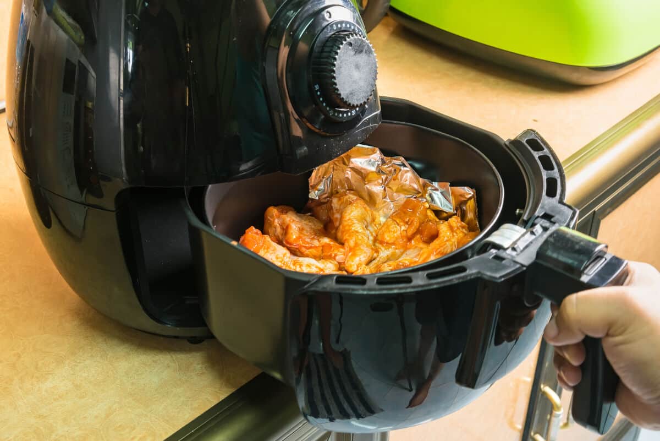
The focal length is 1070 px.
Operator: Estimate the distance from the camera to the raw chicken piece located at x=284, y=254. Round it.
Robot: ~31 in
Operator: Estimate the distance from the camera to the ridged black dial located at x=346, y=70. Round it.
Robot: ~27 in
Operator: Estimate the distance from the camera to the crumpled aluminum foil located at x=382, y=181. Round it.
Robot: ~34 in
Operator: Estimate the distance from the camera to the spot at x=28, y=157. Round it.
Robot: ~29 in
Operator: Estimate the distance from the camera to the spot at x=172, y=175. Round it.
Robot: ~28 in
